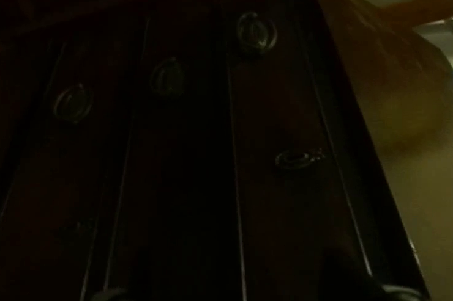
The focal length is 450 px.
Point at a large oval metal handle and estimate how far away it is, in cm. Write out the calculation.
Location: (256, 30)
Edge pixels: (236, 33), (277, 33)
Span in the image = 277 − 236 = 41 px
Real span ≈ 5.8 cm
Distance from the camera = focal length × real span ÷ span in the image = 450 × 5.8 ÷ 41 = 63.7 cm
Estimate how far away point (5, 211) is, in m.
0.59
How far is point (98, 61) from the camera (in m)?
0.76
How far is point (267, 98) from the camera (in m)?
0.55
